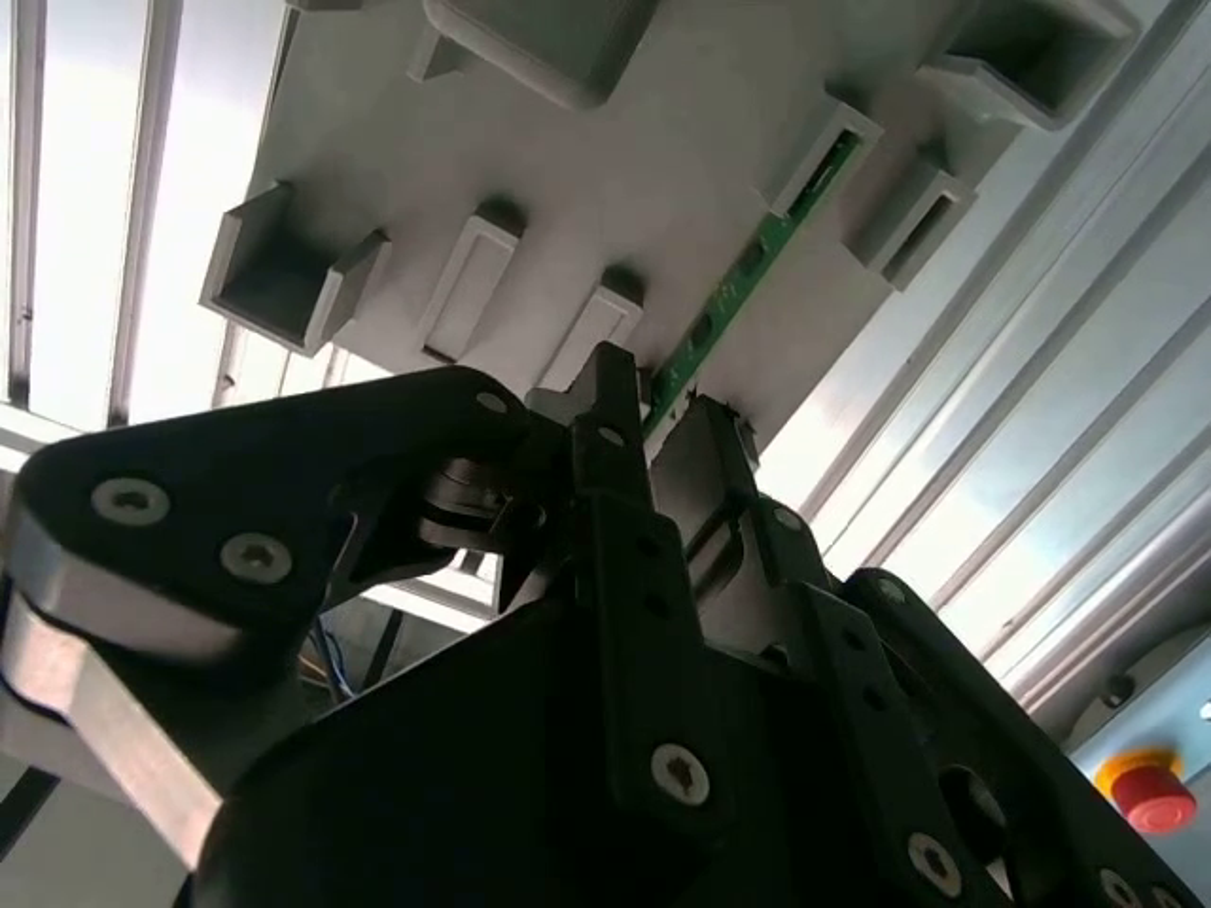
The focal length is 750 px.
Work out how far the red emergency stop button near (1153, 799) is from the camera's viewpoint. 314 mm.
